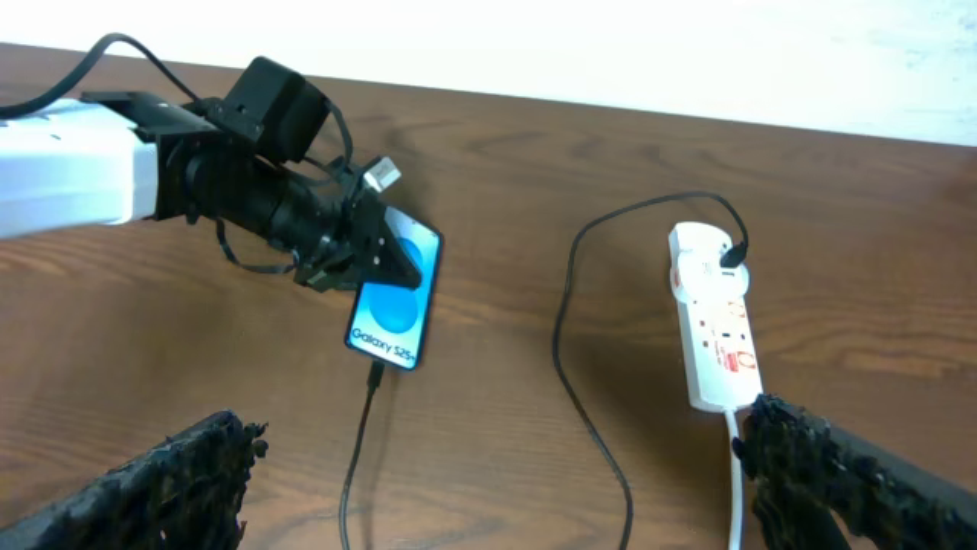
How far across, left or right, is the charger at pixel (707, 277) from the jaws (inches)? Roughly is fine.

It comes to 9 in to the right.

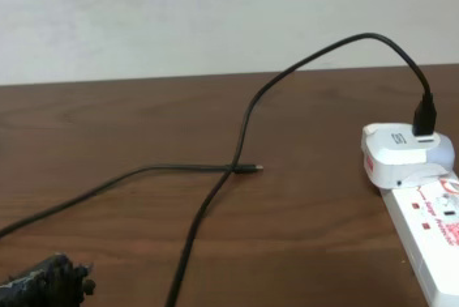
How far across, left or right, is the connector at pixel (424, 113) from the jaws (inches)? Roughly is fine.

It comes to 5 in to the right.

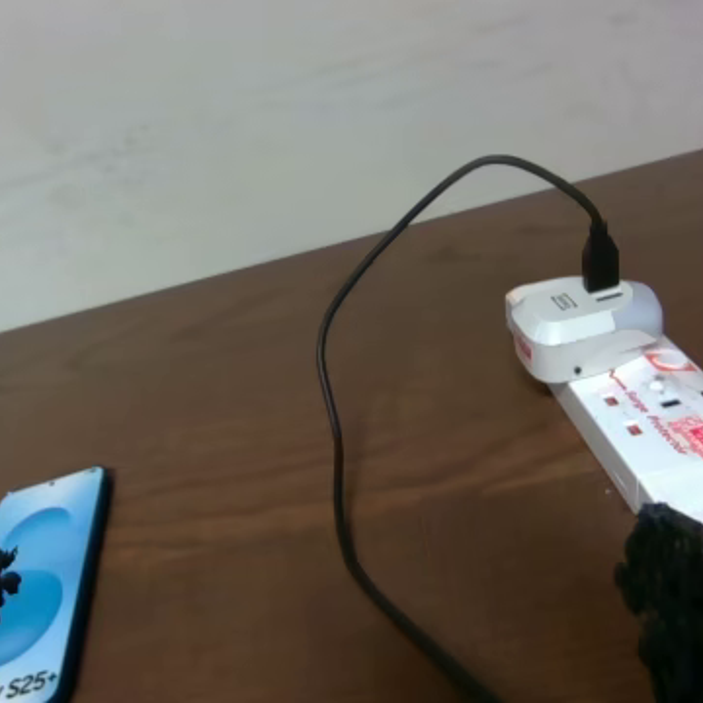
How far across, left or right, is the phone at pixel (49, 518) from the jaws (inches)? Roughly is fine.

It comes to 6 in to the left.

